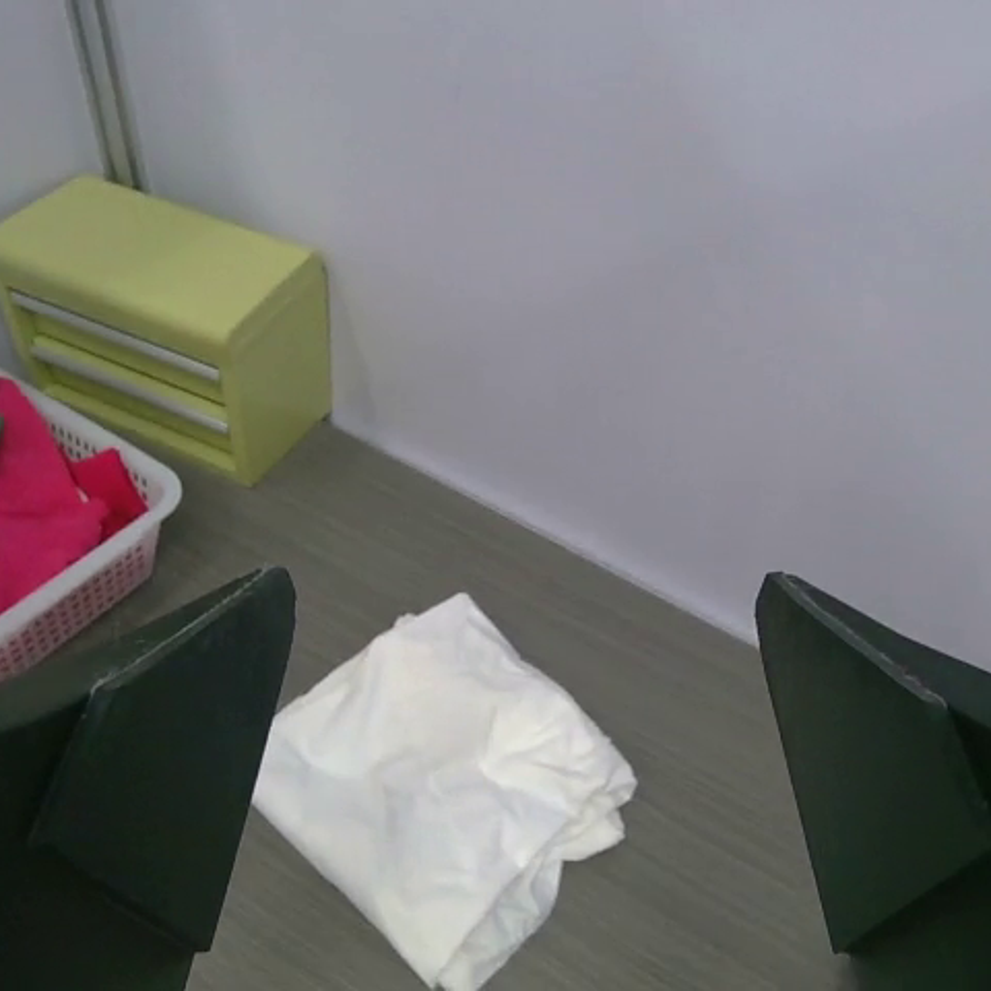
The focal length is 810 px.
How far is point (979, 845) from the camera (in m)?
0.08
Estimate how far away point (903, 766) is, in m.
0.09
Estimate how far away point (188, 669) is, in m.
0.11
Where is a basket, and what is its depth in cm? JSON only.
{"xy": [112, 568], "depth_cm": 62.1}
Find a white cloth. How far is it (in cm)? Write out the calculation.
Position in the image: (438, 775)
Edges: (334, 671), (554, 898)
Size in pixels = sqrt((554 - 334)^2 + (898 - 671)^2) = 316 px
Real size ≈ 23.7 cm
Depth = focal length * real size / size in pixels = 810 * 23.7 / 316 = 60.8 cm
